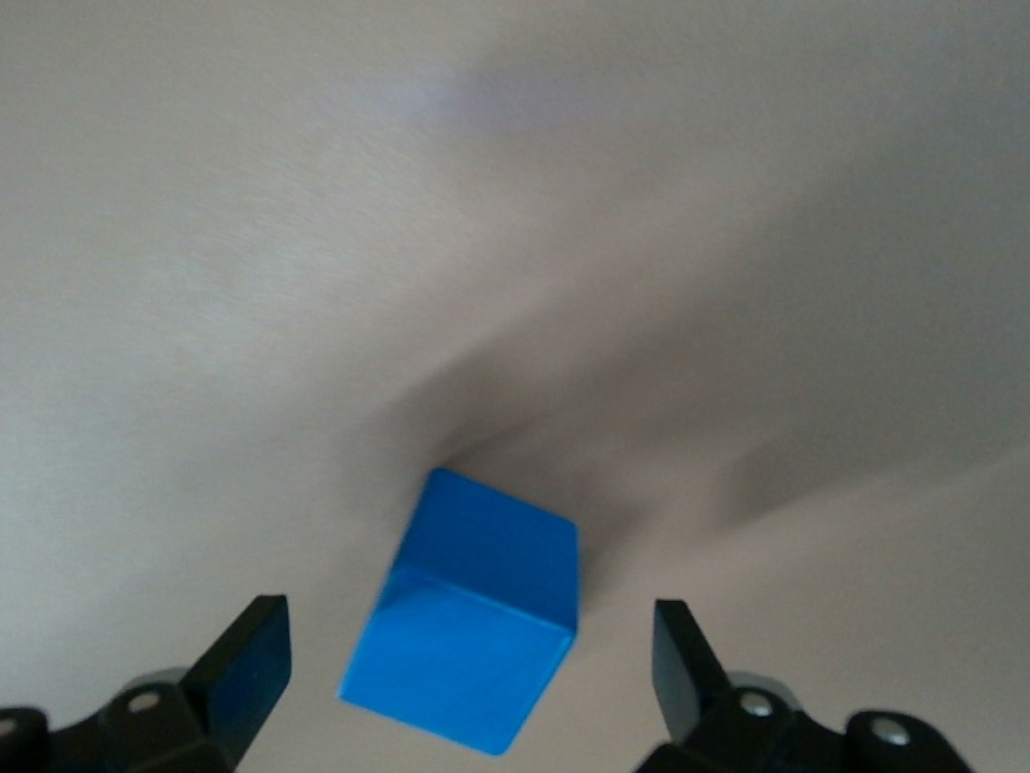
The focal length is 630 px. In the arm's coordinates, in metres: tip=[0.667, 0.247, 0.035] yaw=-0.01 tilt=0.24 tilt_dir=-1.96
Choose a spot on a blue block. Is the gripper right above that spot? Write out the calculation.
Blue block: pixel (470, 632)
Going straight down, the gripper lands at: (478, 615)
Error right in the picture: about 0.000 m
Error up in the picture: about 0.006 m (as if seen from straight overhead; perspective puts the point's pixel below the landing spot)
Picture right, in the arm's axes = (cos(yaw), sin(yaw)) = (cos(-0.01), sin(-0.01)) = (1.000, -0.010)
Picture up, in the arm's axes = (-sin(yaw), cos(yaw)) = (0.010, 1.000)
Move = error right * picture right + error up * picture up = 0.000 * (1.000, -0.010) + 0.006 * (0.010, 1.000) = (0.000, 0.006) m
Target = tip + move = (0.667, 0.247) + (0.000, 0.006) = (0.667, 0.253) m
Distance to move = sqrt(0.000^2 + 0.006^2) = 0.006 m
Lined up (within 0.02 m)? 0.006 < 0.02, so yes
